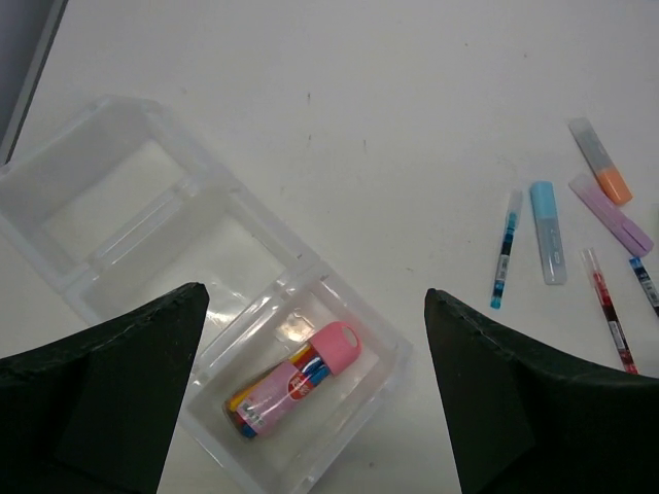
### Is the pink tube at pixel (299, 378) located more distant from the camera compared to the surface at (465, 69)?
nope

